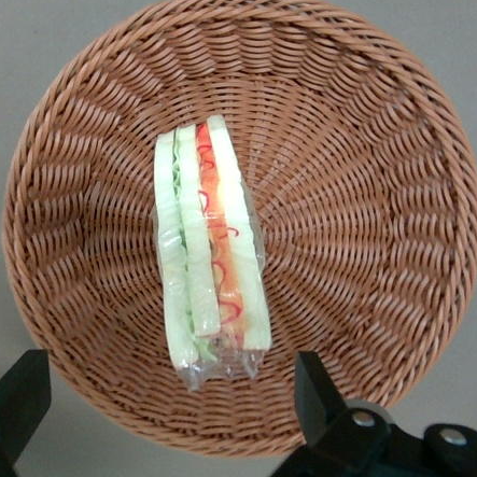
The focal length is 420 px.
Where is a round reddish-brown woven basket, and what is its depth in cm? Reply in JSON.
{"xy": [365, 176], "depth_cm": 28.5}
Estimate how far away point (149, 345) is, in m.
0.312
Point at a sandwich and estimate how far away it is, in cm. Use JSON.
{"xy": [211, 265], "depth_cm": 20.3}
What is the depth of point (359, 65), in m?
0.241
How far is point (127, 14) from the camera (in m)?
0.287
